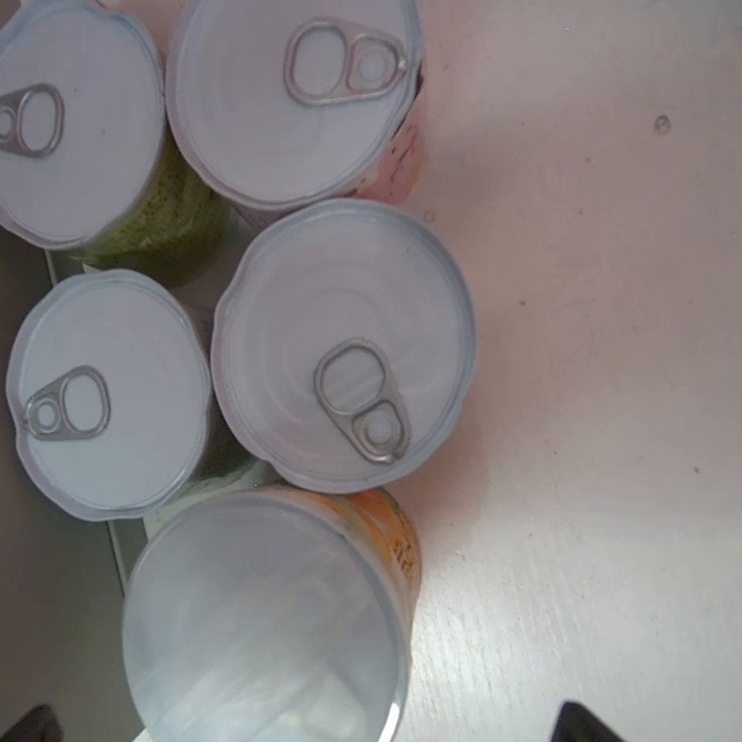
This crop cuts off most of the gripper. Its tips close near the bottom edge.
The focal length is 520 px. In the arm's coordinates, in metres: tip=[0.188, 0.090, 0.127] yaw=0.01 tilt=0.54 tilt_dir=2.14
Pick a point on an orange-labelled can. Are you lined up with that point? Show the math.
Orange-labelled can: at (268, 649)
Spot straight below the gripper: (328, 667)
Gap right in the picture ≈ -0.015 m
Gap up in the picture ≈ 0.002 m
Picture right, in the arm's axes = (cos(yaw), sin(yaw)) = (cos(0.01), sin(0.01)) = (1.000, 0.010)
Picture up, in the arm's axes = (-sin(yaw), cos(yaw)) = (-0.010, 1.000)
Move = gap right · picture right + gap up · picture up = -0.015 · (1.000, 0.010) + 0.002 · (-0.010, 1.000) = (-0.015, 0.002) m
Target = tip + move = (0.188, 0.090) + (-0.015, 0.002) = (0.173, 0.092) m
Distance to move = √((-0.015)² + 0.002²) = 0.015 m
Lined up (within 0.02 m)? 0.015 < 0.02, so yes
